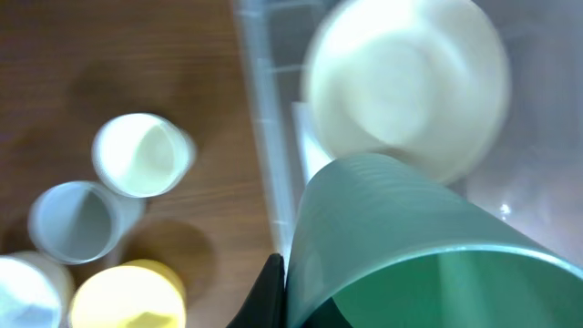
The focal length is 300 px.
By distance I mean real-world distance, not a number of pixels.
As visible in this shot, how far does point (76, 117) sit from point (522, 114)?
561 mm

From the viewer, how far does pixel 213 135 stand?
0.36 meters

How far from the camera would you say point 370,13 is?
0.28 metres

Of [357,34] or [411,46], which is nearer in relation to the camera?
[357,34]

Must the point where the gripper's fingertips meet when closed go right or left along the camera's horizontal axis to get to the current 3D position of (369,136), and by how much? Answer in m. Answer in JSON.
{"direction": "right", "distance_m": 0.092}

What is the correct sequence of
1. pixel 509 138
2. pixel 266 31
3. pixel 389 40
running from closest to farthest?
pixel 389 40 → pixel 266 31 → pixel 509 138

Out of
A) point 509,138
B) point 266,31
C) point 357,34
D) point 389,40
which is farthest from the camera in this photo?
point 509,138

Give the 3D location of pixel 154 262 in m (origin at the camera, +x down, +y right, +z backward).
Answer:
(0.120, -0.170, -0.360)

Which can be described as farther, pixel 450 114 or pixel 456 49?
pixel 450 114

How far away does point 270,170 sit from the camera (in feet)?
1.21

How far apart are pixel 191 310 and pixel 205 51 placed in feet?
1.06

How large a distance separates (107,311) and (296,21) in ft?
1.38

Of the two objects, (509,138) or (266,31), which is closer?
(266,31)

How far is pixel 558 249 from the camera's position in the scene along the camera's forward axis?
40.8 cm

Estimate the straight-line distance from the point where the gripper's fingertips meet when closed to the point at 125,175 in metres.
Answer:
0.26

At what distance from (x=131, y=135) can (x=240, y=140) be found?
0.12m

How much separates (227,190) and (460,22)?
1.029 feet

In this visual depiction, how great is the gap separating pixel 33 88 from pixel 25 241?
0.18m

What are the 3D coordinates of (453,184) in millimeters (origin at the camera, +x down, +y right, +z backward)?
(26, 211, -388)

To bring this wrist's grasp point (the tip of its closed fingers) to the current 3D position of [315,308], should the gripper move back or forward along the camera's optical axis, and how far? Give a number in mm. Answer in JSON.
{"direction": "back", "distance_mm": 35}

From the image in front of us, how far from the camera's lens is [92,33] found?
340 mm

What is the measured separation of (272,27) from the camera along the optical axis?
13.95 inches

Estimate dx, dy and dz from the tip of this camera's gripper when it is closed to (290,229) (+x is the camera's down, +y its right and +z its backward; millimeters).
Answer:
(48, -3, -283)

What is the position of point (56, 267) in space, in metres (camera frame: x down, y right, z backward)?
(0.120, -0.276, -0.341)

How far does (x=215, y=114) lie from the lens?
35.8 centimetres

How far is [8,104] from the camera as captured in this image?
1.114ft

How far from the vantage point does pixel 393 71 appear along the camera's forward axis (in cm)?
34.0
